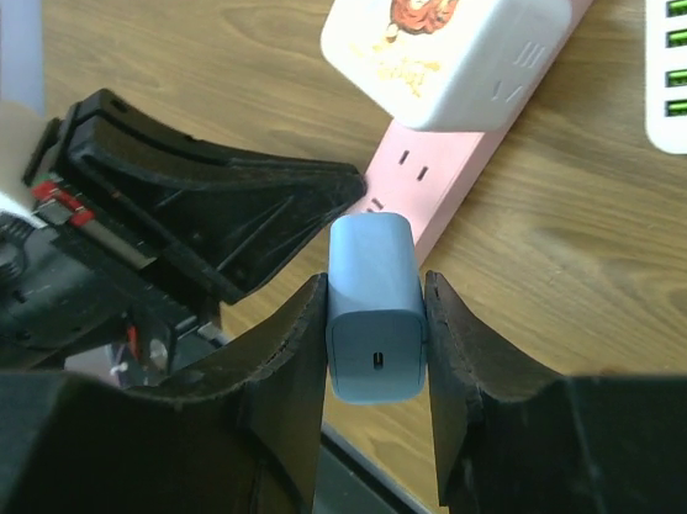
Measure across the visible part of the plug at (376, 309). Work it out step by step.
Physical size ~ 5.6 cm
Opposite edges: (376, 212), (376, 403)
Apparent size = 403 - 212 = 191 px
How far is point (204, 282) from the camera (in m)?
0.218
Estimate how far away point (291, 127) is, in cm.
31.4
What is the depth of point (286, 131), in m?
0.318
